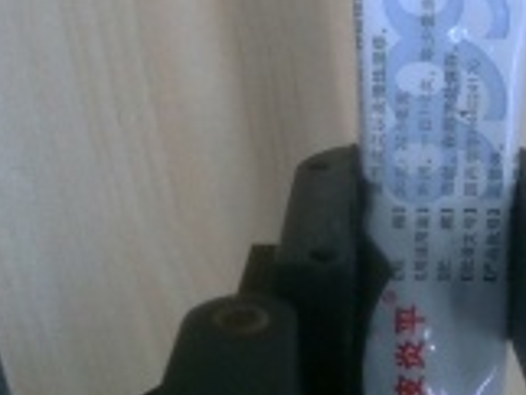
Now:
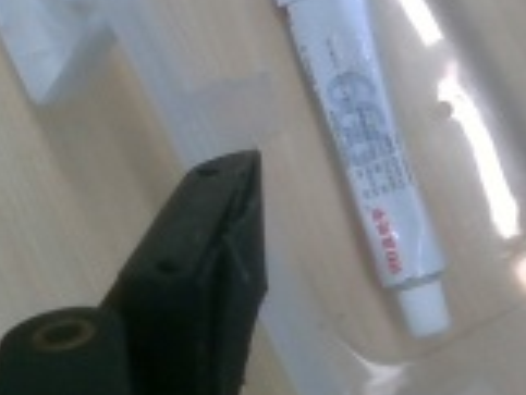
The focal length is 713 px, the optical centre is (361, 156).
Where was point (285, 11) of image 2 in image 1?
out of view
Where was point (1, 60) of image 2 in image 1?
out of view
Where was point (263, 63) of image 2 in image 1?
out of view
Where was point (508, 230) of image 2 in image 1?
out of view
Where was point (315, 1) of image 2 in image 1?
out of view
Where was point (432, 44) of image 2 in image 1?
out of view
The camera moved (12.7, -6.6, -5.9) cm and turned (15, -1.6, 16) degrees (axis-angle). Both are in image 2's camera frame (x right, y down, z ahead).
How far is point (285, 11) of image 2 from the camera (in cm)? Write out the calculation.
In image 1: out of view, so can't triangulate
Depth by eye ≈ 24.9 cm
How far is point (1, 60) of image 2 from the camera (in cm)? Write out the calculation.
In image 1: out of view, so can't triangulate
Depth by eye ≈ 24.2 cm
